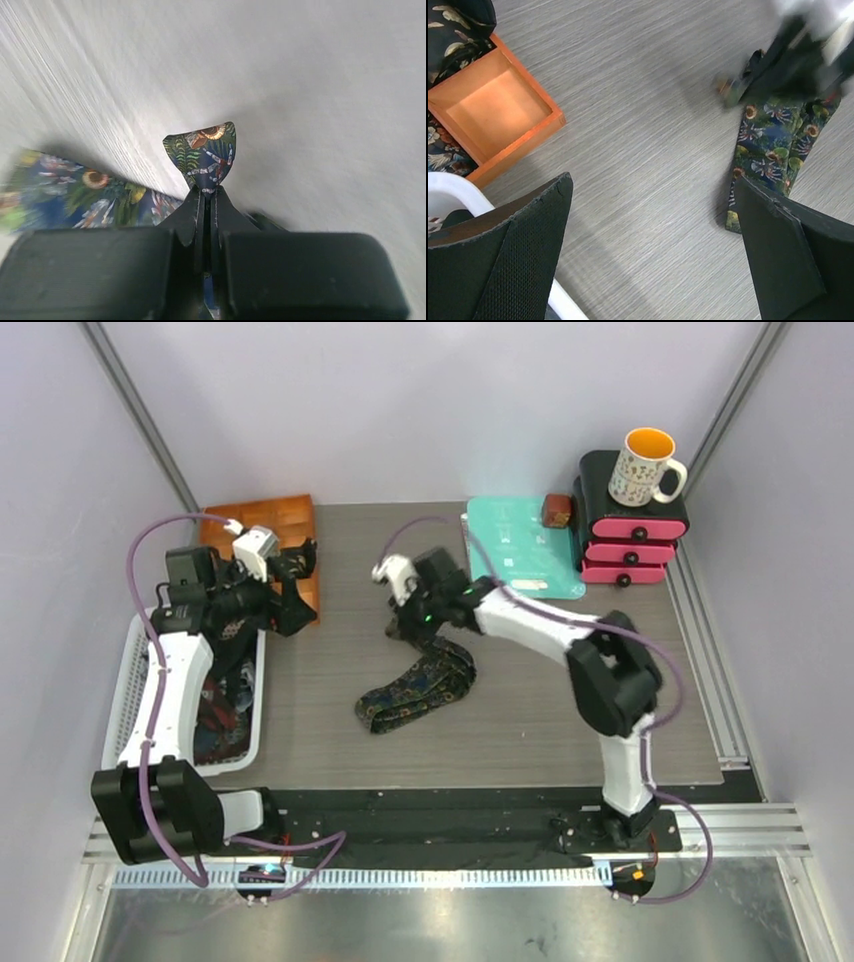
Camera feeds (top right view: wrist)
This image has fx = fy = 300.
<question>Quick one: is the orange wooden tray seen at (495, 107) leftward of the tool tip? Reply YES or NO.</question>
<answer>YES</answer>
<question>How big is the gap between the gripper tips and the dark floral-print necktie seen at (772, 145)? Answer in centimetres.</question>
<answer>27.5 cm</answer>
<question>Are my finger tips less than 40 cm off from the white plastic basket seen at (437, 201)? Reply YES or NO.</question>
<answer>YES</answer>
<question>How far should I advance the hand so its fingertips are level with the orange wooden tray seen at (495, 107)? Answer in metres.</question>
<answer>0.156 m</answer>
